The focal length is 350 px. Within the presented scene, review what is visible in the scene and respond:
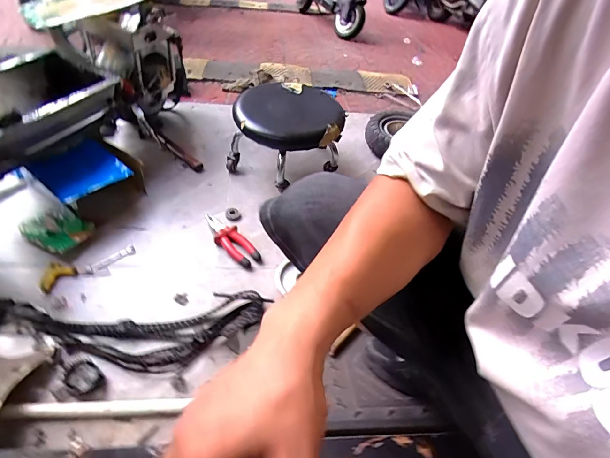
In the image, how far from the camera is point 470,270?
35.1 centimetres

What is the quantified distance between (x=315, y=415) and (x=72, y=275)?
784 millimetres

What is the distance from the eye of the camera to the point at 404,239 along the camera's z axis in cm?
32.5

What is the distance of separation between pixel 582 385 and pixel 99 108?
43.16 inches

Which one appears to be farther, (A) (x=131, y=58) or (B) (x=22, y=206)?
(A) (x=131, y=58)

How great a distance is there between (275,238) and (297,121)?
0.593 meters

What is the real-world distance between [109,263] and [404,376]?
0.696 metres

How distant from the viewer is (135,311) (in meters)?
0.745

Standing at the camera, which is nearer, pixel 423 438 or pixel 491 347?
pixel 491 347

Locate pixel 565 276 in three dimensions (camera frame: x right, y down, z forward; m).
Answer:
(0.155, 0.028, 0.210)

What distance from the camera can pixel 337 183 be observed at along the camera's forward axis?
456 mm

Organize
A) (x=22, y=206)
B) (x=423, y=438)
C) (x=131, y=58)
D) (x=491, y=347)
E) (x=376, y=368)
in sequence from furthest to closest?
(x=131, y=58)
(x=22, y=206)
(x=376, y=368)
(x=423, y=438)
(x=491, y=347)

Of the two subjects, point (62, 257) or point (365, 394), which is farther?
point (62, 257)

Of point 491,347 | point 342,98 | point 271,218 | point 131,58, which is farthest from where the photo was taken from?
point 342,98

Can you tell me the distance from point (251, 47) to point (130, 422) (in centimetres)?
202.2

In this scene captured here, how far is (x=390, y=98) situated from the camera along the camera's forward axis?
1604 mm

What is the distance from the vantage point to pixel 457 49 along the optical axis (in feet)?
7.739

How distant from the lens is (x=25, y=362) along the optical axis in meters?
0.627

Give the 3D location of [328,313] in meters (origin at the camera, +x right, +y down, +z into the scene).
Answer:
(0.017, 0.062, 0.258)

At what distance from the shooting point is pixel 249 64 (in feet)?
6.177

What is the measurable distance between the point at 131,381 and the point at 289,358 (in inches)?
22.09

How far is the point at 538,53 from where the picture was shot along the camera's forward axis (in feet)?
0.709

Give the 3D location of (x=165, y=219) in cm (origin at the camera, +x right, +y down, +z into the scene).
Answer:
(-37.0, -2.4, 93.4)
